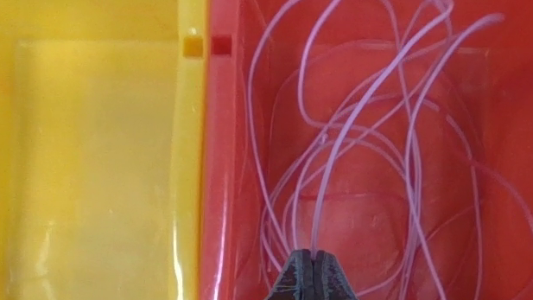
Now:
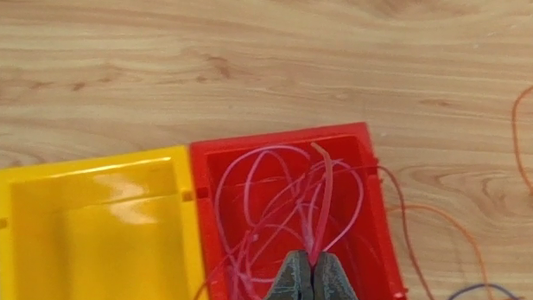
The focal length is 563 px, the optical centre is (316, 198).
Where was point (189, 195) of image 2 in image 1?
[198, 47]
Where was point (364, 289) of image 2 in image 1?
[493, 276]
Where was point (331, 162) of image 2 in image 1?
[486, 28]
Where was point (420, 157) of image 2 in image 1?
out of view
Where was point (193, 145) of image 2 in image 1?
out of view
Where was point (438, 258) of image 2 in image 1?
out of view
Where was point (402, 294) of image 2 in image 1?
out of view
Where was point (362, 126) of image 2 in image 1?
out of view
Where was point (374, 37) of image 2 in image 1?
out of view
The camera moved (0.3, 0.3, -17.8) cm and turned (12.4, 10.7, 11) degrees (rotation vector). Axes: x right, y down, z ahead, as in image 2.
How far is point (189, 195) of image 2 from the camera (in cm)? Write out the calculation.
In image 1: (198, 47)
Lens distortion: small
With the camera's turn undone = (198, 47) rotated by (-12.4, -10.7, -11) degrees = (72, 203)
Disparity in x = 72 - 189 = -117 px
Pixels from centre = 72 - 316 = -244 px
Depth = (focal length × move right - pixels from centre × move ahead) / disparity = (563 × 0.3 - (-244) × (-17.8)) / (-117) = (168.9 - 4343.2) / (-117) = -4174.3 / (-117) = 35.7 cm
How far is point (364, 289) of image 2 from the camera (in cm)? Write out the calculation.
In image 1: (493, 276)
Lens distortion: small
With the camera's turn undone = (493, 276) rotated by (-12.4, -10.7, -11) degrees = (412, 373)
Disparity in y = 373 - 289 = 84 px
Pixels from centre = 373 - 198 = 175 px
Depth = (focal length × move down - pixels from centre × move ahead) / disparity = (563 × 0.3 - 175 × (-17.8)) / 84 = (168.9 - (-3115)) / 84 = 3283.9 / 84 = 39.1 cm
